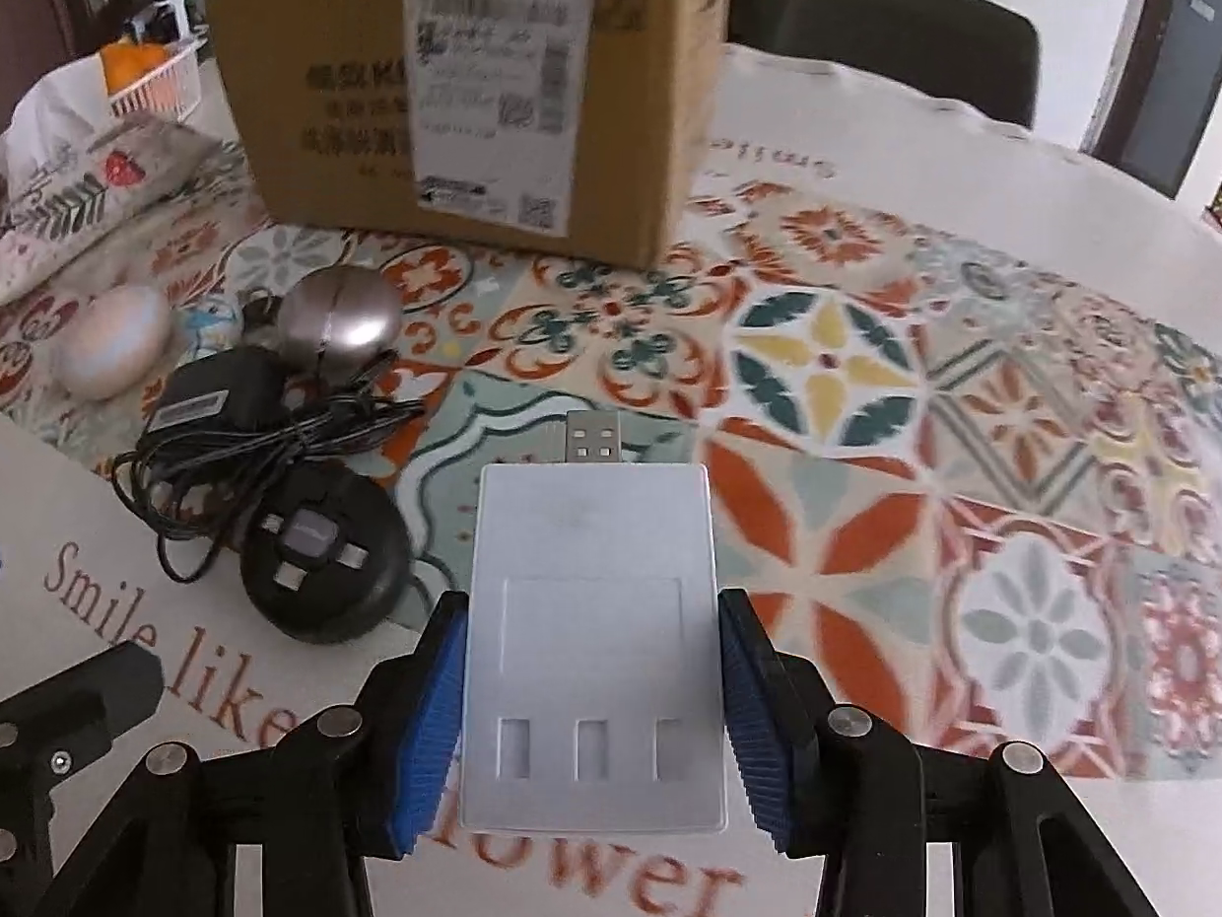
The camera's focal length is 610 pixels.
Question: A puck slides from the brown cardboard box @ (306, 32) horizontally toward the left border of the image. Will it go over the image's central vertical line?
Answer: no

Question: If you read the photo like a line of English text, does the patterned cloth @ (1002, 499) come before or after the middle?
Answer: after

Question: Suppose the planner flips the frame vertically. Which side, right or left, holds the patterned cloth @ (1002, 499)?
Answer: right

